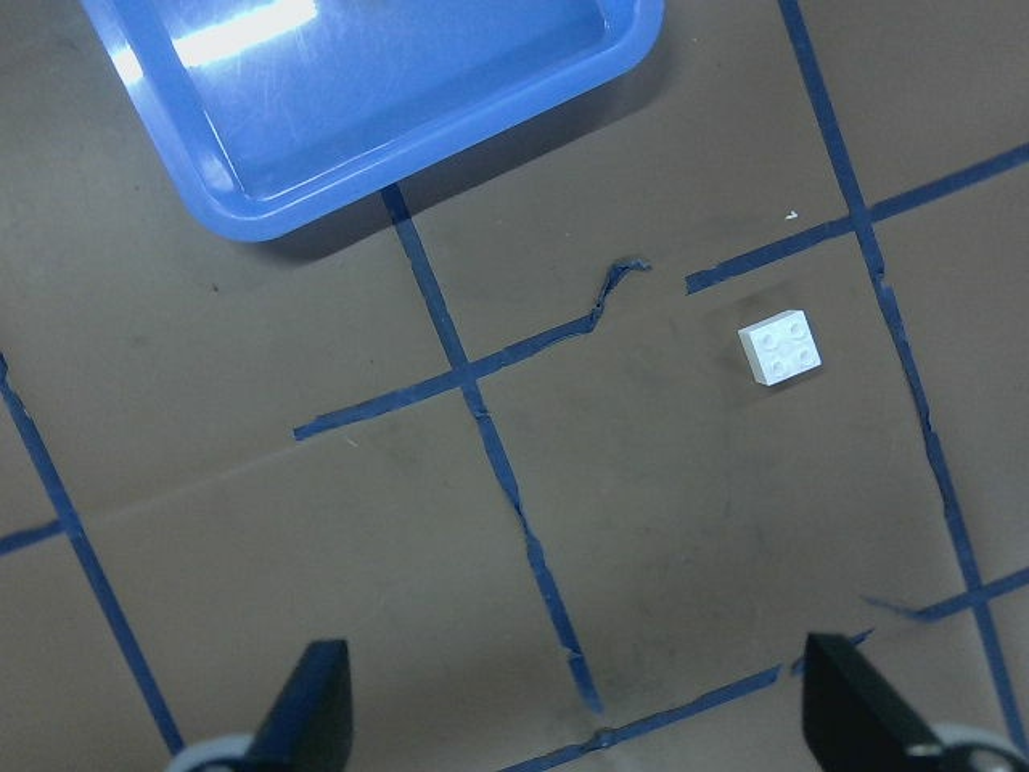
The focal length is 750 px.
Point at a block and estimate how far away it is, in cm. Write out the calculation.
Location: (780, 346)
Opposite edges: (747, 359), (811, 335)
Size in pixels = √((811 − 747)² + (359 − 335)²) = 68 px
Real size ≈ 3.5 cm
Depth = focal length × real size ÷ size in pixels = 750 × 3.5 ÷ 68 = 38.6 cm
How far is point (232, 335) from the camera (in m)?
0.41
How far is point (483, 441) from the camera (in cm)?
42.5
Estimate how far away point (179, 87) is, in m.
0.40
